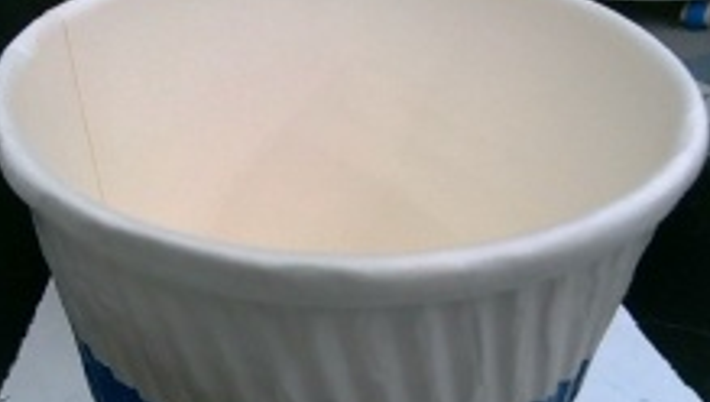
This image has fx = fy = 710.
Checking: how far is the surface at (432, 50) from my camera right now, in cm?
10.7 centimeters from the camera.

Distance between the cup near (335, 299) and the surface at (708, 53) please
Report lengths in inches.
110.8 inches

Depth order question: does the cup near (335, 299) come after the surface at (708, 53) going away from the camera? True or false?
False

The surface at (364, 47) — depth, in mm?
The camera is 109 millimeters from the surface at (364, 47).

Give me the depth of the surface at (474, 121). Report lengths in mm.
Its depth is about 108 millimeters.

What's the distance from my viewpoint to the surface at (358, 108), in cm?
Roughly 11.4 centimeters from the viewpoint.

